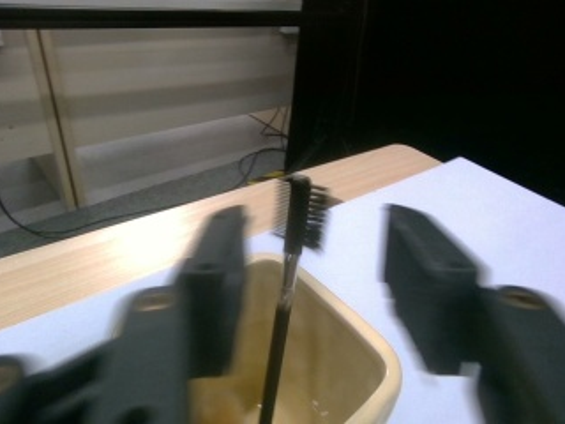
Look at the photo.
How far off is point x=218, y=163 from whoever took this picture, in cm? 184.7 cm.
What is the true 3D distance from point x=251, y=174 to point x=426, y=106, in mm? 890 mm.
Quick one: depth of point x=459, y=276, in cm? 7.2 cm.
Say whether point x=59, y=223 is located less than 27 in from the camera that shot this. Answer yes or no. No.
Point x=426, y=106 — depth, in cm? 116.1 cm.
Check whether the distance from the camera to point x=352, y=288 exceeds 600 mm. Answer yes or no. No.
